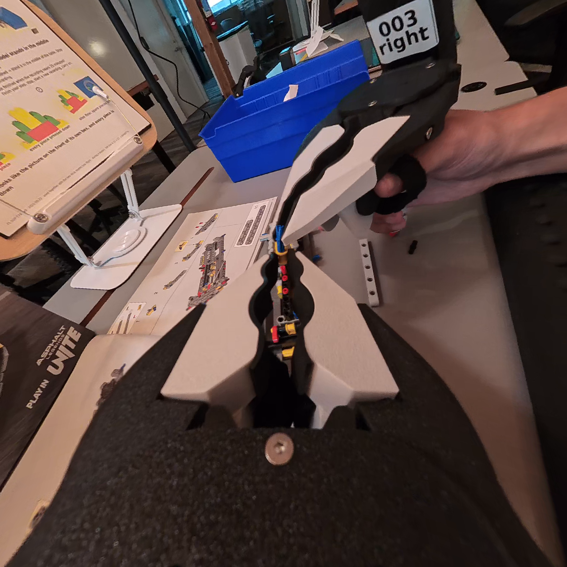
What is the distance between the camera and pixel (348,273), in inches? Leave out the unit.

10.0

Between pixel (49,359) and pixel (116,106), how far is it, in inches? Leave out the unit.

14.9

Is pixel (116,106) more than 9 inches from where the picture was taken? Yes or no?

yes

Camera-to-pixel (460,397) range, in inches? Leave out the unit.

6.3

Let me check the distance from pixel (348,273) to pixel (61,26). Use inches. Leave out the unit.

198.0

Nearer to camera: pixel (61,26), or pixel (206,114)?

pixel (61,26)

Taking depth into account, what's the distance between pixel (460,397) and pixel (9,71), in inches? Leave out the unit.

23.8

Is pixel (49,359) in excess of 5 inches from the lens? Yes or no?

yes

